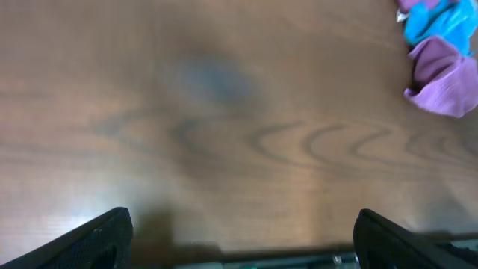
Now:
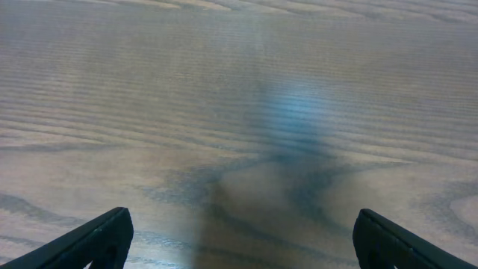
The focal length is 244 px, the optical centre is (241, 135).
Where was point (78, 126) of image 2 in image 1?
[9, 79]
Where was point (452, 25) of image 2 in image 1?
[289, 29]
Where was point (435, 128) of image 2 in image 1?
[260, 96]
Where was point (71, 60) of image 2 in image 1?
out of view
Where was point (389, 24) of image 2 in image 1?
[251, 21]
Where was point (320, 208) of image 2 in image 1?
[187, 139]
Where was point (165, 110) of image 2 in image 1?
[84, 71]
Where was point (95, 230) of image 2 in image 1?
on the gripper
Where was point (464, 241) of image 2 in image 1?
[257, 155]
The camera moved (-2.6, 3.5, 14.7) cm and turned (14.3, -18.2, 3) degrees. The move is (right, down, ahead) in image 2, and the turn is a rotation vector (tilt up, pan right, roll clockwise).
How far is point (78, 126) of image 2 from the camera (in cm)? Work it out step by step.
Same point in image 1: (9, 79)
Lens distortion: small
Without the rotation = (9, 79) rotated by (-14.3, 18.2, -3) degrees = (127, 154)
Shift in x = 127 - 78 = 49 px
Pixels from centre = 127 - 241 = -114 px
Depth = (focal length * move right - pixels from centre * move ahead) / shift = (244 * (-2.6) - (-114) * 14.7) / 49 = (-634.4 - (-1675.8)) / 49 = 1041.4 / 49 = 21.3 cm
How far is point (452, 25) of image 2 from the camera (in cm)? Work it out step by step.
Same point in image 1: (289, 29)
Lens distortion: small
Without the rotation = (289, 29) rotated by (-14.3, 18.2, -3) degrees = (366, 84)
Shift in x = 366 - 452 = -86 px
Pixels from centre = 366 - 241 = 125 px
Depth = (focal length * move right - pixels from centre * move ahead) / shift = (244 * (-2.6) - 125 * 14.7) / (-86) = (-634.4 - 1837.5) / (-86) = -2471.9 / (-86) = 28.7 cm
